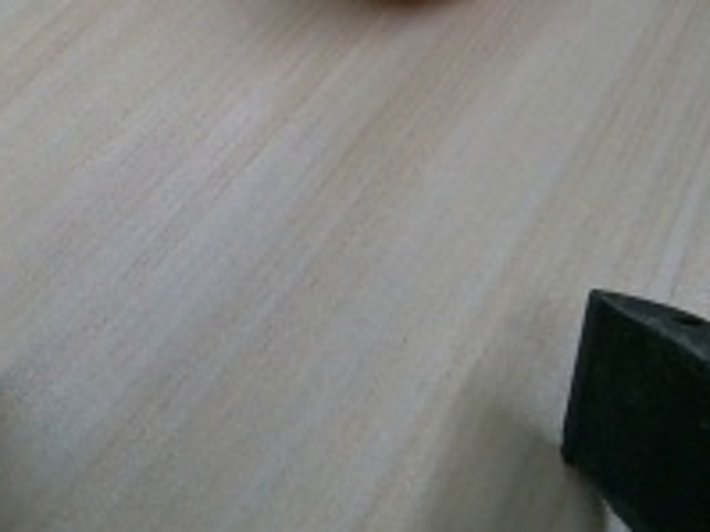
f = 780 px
Query: Answer this for the image: point (48,126) closer to the camera than point (636,66)?
1. Yes
2. No
Result: 1.
Query: What's the camera's distance to point (87,98)?
1. 8.2 cm
2. 12.6 cm
Result: 2.
Query: Tell me how far into the scene point (344,80) sits, measured from the camera.
1. 6.6 cm
2. 9.5 cm
3. 13.7 cm
Result: 3.
Query: Pick the nearer of point (654,30) and point (326,219).
1. point (326,219)
2. point (654,30)
Result: 1.
Query: I want to know how far point (76,162) is from the camera.
1. 11.9 cm
2. 26.1 cm
Result: 1.
